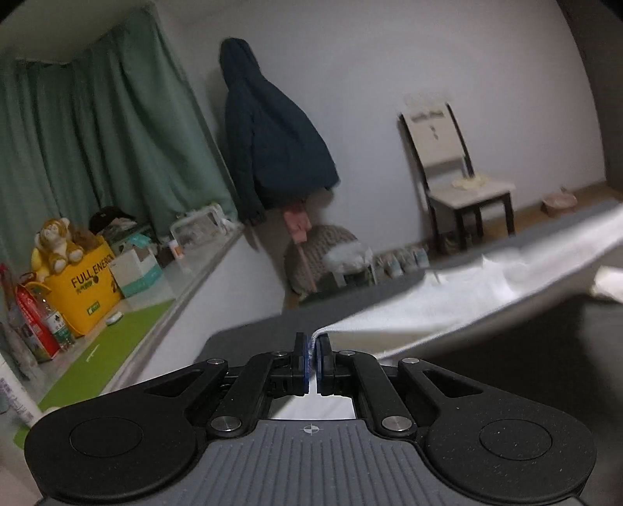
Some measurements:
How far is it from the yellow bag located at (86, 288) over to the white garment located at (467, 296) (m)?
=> It comes to 1.088 meters.
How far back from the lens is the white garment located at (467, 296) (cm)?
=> It's 52.8 centimeters away.
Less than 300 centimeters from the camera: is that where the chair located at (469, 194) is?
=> yes
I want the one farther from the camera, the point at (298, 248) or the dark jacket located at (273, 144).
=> The point at (298, 248) is deeper.
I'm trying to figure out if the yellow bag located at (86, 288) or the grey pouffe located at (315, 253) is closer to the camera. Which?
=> The yellow bag is closer.
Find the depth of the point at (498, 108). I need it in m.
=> Estimated at 1.497 meters.
